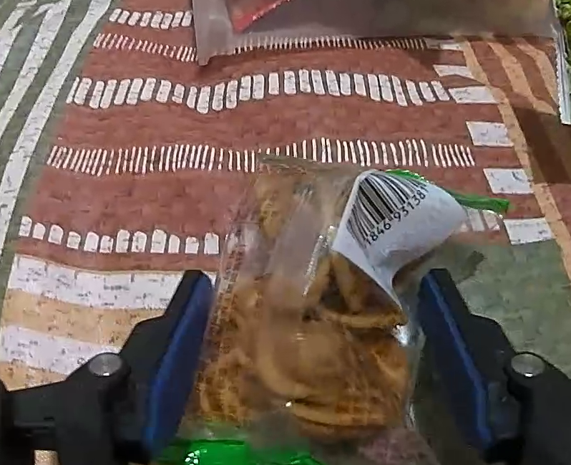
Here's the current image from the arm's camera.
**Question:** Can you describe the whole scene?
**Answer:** A clear plastic bag of curved brown pieces, with green edging and a white barcode label, sits between two dark gripper fingers. It is over a patterned cloth with reddish-brown, white, orange and green areas. Parts of other plastic packages show at the top and right edges.

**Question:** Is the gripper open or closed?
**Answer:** Open, around the bag.

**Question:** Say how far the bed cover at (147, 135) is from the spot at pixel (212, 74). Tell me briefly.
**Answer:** 0.047 metres or so.

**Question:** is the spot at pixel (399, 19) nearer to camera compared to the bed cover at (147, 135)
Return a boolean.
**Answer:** False

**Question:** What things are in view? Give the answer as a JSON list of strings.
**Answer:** ["clear bag of brown snack-like pieces", "white barcode label", "patterned striped cloth", "two gripper fingers", "partly visible clear plastic bag with something red in it", "partly visible package at the right edge"]

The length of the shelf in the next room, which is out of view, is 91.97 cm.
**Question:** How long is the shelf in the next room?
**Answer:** The shelf in the next room is 91.97 cm long.

